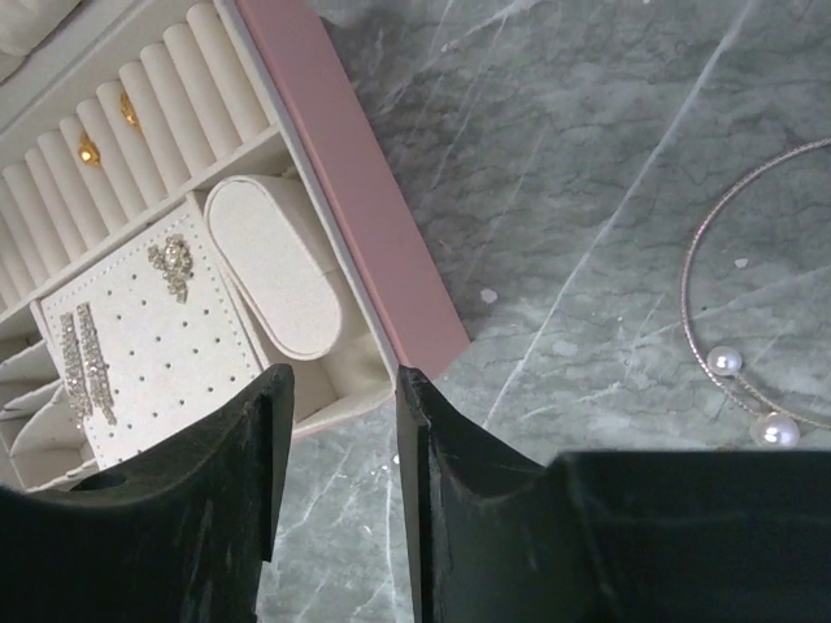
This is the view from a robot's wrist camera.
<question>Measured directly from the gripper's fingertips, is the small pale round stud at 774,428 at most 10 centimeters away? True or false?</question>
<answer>False.</answer>
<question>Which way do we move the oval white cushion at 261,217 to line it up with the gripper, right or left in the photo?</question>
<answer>right</answer>
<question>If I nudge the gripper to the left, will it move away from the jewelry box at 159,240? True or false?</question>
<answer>False.</answer>
